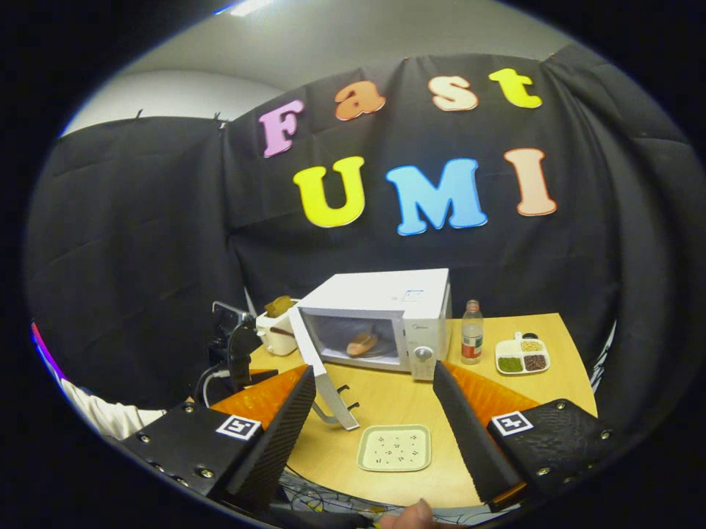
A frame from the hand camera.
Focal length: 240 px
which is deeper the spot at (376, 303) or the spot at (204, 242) Between the spot at (376, 303) and the spot at (204, 242), the one lying at greater depth is the spot at (204, 242).
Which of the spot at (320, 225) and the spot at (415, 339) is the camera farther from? Of the spot at (320, 225) and the spot at (415, 339), the one farther from the camera is the spot at (320, 225).
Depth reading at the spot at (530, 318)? Seen from the camera, the spot at (530, 318) lies at a depth of 632 millimeters.
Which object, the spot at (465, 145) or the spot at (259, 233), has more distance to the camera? Of the spot at (465, 145) and the spot at (259, 233), the camera is farther from the spot at (259, 233).
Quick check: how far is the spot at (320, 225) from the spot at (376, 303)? As the crow flies, the spot at (320, 225) to the spot at (376, 303) is 609 millimeters.
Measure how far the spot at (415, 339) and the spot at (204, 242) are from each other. The direct distance between the spot at (415, 339) and the spot at (204, 242) works out to 1168 millimeters.
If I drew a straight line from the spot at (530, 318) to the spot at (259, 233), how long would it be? In the real scene, the spot at (530, 318) and the spot at (259, 233) are separated by 1281 millimeters, point to point.
